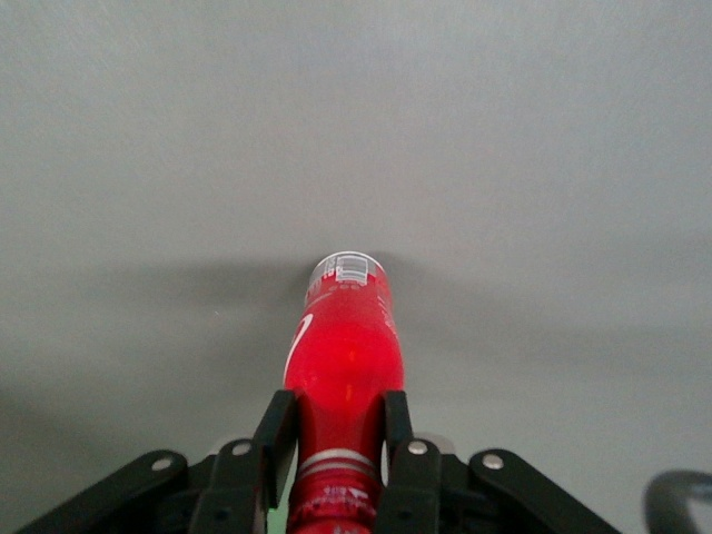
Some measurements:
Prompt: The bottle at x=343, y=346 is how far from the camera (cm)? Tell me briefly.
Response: The z-distance from the camera to the bottle at x=343, y=346 is 14.9 centimetres.

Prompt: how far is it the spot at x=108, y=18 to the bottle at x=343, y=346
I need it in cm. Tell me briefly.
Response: A string stretched from the spot at x=108, y=18 to the bottle at x=343, y=346 would measure 24.9 centimetres.

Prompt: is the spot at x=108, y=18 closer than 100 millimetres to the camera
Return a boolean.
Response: False

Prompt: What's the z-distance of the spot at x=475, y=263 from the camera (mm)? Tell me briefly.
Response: Seen from the camera, the spot at x=475, y=263 lies at a depth of 303 millimetres.

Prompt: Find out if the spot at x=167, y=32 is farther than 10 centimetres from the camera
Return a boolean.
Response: True

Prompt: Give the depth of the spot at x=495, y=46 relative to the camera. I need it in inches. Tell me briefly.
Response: Relative to the camera, the spot at x=495, y=46 sits at a depth of 10.1 inches.

